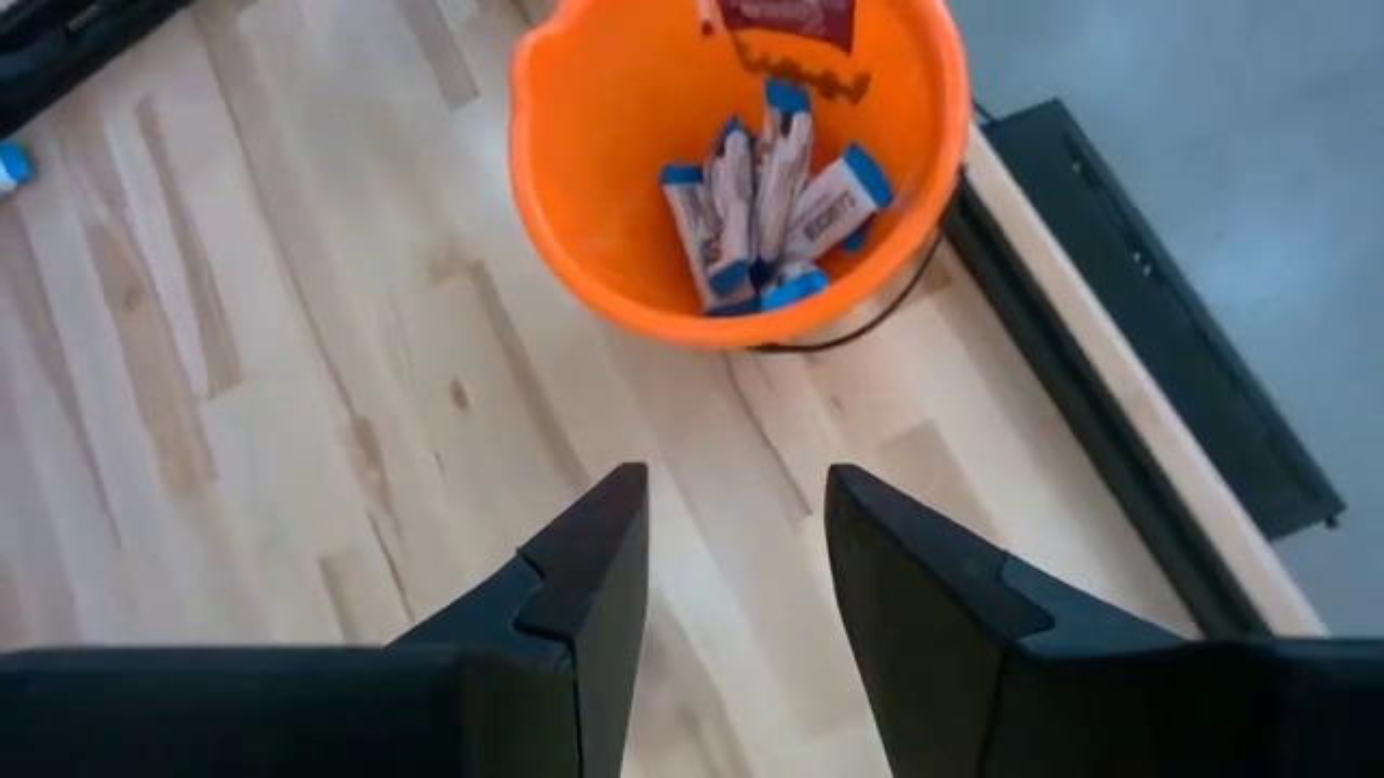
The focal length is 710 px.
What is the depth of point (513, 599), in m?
0.065
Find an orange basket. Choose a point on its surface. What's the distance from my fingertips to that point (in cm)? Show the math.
Where the fingertips would meet: at (757, 504), depth ~ 10.9 cm
Orange basket: at (636, 68), depth ~ 31.1 cm
Forward = object depth - fingertip depth = 31.1 - 10.9 = 20.2 cm
Right of the fingertips ~ -3.4 cm
Down from the fingertips ~ -15.9 cm
Distance = sqrt(forward**2 + right**2 + down**2) = sqrt(20.2**2 + (-3.4)**2 + (-15.9)**2) = 25.9 cm
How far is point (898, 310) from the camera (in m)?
0.361
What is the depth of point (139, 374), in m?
0.472
